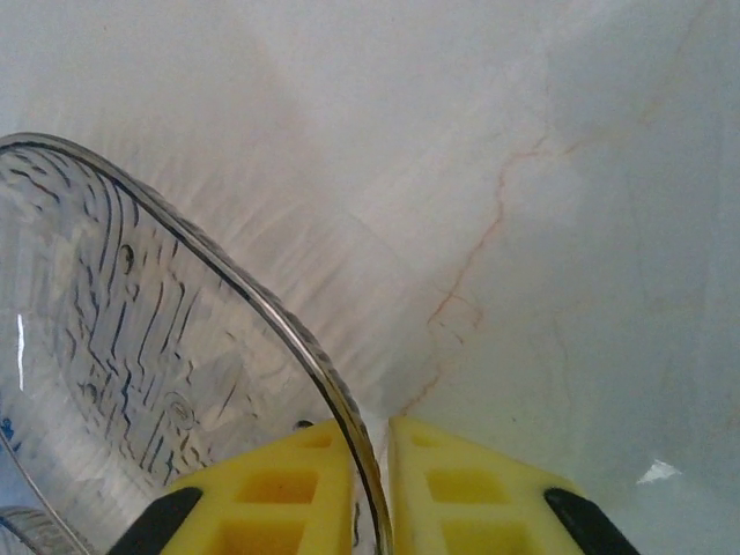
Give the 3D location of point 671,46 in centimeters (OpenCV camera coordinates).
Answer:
(3.7, -2.8, 5.5)

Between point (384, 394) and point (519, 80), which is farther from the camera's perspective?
point (384, 394)

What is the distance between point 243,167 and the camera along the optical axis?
0.09 m

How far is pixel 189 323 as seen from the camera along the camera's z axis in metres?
0.12

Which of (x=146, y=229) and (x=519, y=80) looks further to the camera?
(x=146, y=229)

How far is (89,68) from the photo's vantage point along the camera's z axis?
0.10 m

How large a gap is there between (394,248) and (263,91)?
0.04 metres

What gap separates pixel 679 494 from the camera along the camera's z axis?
72 mm

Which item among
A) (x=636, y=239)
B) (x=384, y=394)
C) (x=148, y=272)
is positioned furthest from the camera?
(x=148, y=272)

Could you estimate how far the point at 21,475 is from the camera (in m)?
0.20

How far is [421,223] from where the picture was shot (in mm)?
78

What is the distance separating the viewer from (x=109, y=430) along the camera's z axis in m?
0.16

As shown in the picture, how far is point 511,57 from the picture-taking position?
0.06m

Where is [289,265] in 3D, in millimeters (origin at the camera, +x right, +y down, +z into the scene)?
(-16, -3, 95)

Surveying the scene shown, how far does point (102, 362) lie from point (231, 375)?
5.9cm

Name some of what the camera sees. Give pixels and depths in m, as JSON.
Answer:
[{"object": "smoky plate", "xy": [140, 348], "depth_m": 0.131}]

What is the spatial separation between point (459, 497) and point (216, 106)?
8.5 centimetres

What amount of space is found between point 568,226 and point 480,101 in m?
0.02
